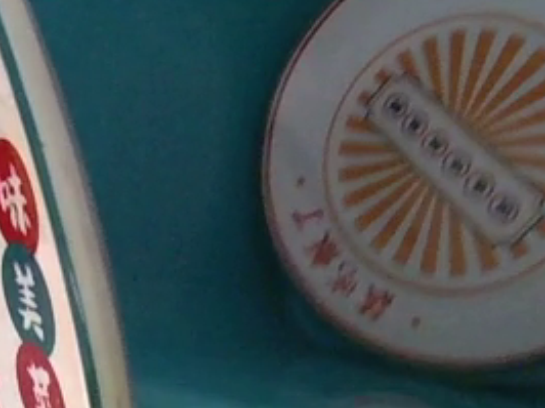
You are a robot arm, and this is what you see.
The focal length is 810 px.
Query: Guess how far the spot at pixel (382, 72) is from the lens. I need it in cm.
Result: About 35.5 centimetres.
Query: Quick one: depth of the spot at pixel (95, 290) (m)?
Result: About 0.070 metres.
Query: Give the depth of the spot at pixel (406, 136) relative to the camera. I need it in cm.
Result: About 34.4 centimetres.
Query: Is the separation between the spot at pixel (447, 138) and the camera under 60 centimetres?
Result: Yes.
